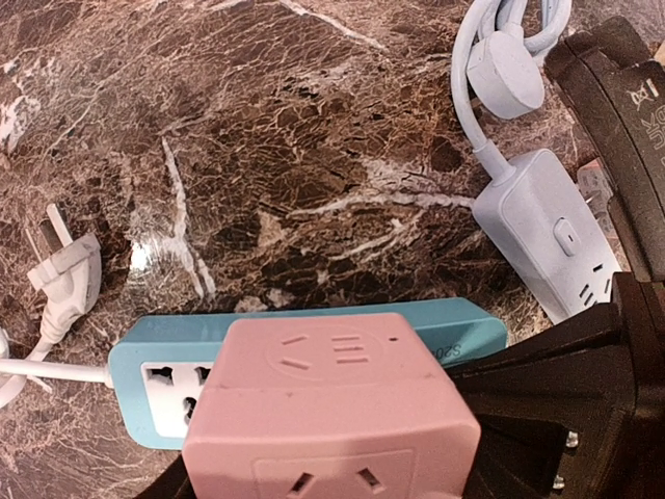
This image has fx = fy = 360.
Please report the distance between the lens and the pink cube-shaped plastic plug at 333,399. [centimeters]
6.9 cm
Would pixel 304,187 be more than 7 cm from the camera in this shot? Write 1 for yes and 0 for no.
1
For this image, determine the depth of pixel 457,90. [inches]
5.1 in
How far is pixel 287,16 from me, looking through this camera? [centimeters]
13.7 cm
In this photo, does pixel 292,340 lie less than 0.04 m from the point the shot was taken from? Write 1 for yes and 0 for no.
0
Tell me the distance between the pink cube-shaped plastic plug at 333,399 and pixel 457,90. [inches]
5.0 in
